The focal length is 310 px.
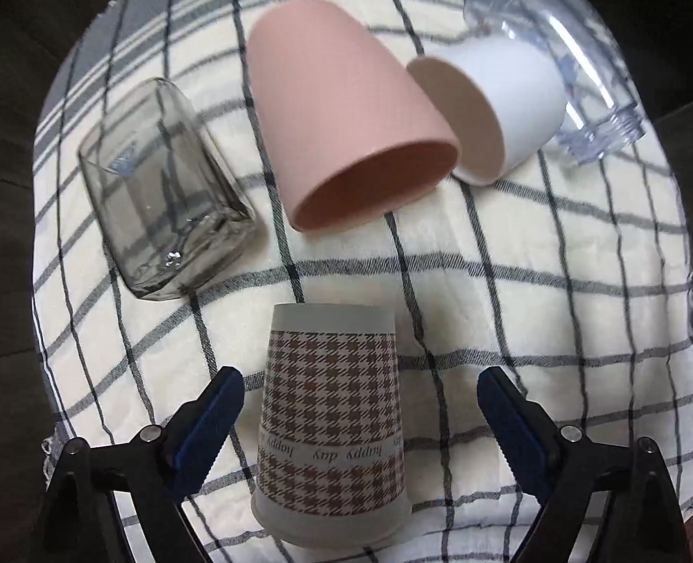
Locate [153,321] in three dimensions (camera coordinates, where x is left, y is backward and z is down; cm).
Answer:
(11.4, -15.5, 2.3)

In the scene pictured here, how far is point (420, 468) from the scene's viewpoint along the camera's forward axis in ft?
0.49

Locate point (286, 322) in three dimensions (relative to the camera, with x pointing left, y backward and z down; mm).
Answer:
(22, -111, 15)

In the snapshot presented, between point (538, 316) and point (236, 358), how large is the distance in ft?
0.56

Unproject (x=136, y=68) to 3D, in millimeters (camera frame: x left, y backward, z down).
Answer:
(168, -156, -168)

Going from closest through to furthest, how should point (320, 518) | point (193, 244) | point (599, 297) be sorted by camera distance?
point (320, 518), point (193, 244), point (599, 297)

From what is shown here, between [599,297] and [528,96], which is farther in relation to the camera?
[599,297]

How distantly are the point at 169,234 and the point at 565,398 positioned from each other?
0.757 ft

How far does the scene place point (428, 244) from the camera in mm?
153

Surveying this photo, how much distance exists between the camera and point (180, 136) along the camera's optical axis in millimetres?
105

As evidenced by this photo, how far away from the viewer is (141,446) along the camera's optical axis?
0.194 feet

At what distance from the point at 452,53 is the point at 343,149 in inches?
2.71

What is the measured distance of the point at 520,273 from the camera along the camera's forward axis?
0.15 m

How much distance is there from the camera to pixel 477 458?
150 millimetres

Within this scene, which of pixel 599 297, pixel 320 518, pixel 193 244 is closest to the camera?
pixel 320 518

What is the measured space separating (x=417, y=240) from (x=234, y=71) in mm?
157

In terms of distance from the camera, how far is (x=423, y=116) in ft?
0.28

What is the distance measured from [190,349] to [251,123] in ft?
0.44

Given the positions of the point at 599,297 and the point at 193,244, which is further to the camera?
the point at 599,297

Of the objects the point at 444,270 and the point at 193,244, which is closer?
the point at 193,244

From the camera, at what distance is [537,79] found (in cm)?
9.1

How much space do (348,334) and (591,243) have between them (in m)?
0.17

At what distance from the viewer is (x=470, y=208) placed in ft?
0.50
